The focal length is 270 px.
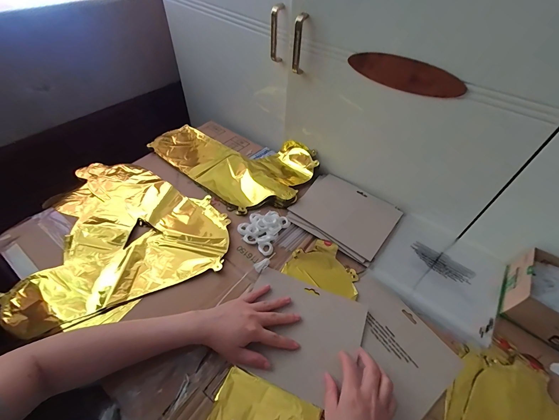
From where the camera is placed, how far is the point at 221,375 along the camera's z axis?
40.0 centimetres

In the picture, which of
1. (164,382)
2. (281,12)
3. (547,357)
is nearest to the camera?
(164,382)

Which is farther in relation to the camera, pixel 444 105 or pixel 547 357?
pixel 444 105

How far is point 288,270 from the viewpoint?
509 mm

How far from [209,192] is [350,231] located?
13.20 inches

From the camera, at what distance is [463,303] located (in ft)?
1.573

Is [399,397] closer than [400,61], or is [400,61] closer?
[399,397]

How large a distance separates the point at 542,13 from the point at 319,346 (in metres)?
0.712

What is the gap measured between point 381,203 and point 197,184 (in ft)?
1.426

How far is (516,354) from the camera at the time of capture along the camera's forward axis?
43.1 centimetres

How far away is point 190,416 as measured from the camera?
0.369 m

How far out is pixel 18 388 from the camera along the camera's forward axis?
0.302 m

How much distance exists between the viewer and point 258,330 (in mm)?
410

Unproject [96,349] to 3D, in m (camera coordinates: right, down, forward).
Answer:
(-0.232, 0.177, 0.347)

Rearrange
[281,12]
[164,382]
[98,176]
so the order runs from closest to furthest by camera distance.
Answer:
[164,382] → [281,12] → [98,176]

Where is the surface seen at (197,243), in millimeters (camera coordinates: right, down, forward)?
(-159, 66, 532)

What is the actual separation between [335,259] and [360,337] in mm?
141

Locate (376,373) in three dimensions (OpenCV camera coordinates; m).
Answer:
(0.127, 0.215, 0.360)

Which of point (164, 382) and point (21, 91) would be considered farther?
point (21, 91)

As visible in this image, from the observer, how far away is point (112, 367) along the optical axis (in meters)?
0.360

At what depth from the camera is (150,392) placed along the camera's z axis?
1.270 feet

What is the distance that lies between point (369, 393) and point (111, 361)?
1.089ft

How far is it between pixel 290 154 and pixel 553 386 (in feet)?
2.097
